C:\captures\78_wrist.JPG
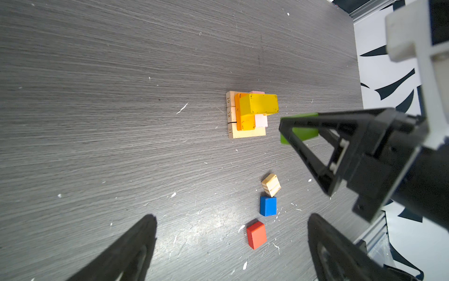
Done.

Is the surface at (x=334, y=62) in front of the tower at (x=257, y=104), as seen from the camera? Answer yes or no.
No.

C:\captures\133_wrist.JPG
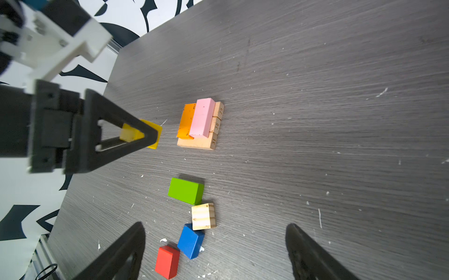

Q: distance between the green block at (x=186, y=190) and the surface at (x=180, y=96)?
0.199 meters.

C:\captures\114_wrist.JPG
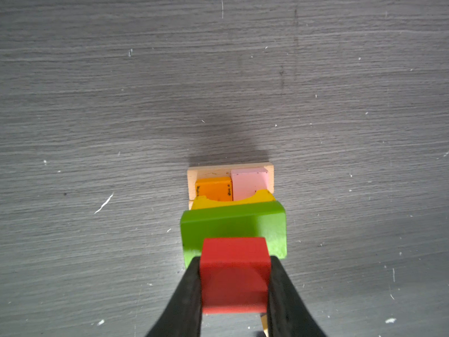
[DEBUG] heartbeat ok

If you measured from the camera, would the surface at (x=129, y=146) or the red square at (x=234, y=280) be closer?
The red square at (x=234, y=280).

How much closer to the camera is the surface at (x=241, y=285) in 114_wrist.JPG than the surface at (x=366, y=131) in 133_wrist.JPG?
0.075 meters.

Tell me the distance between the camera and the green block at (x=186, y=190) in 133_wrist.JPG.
0.243 meters.

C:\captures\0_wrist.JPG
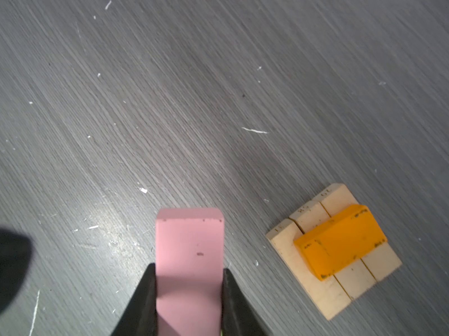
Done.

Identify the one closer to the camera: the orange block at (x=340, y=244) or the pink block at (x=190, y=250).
The pink block.

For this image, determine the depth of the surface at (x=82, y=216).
0.158 meters.

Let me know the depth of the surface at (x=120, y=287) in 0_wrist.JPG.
0.158 meters.

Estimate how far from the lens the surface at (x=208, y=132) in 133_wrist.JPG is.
0.249 meters.

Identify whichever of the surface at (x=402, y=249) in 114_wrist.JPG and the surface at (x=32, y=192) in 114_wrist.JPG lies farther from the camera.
The surface at (x=402, y=249) in 114_wrist.JPG.

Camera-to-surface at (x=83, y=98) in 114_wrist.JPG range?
0.159 meters.

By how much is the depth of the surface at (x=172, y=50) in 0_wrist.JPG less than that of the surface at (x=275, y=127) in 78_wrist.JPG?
0.161 meters.

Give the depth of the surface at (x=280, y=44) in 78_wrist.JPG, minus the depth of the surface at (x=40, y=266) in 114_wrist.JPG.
0.181 meters.

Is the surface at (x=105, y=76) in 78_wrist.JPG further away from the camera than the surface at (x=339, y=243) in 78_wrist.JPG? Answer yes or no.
Yes.

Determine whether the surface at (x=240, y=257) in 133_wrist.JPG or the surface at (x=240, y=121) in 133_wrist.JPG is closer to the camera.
The surface at (x=240, y=257) in 133_wrist.JPG.

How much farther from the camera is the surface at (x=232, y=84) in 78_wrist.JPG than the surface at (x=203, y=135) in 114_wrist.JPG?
0.119 meters.

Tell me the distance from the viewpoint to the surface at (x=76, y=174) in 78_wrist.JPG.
0.171 meters.

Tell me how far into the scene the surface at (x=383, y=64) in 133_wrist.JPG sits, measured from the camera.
0.168 meters.

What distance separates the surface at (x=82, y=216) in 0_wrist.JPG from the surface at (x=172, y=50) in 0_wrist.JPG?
0.170 meters.

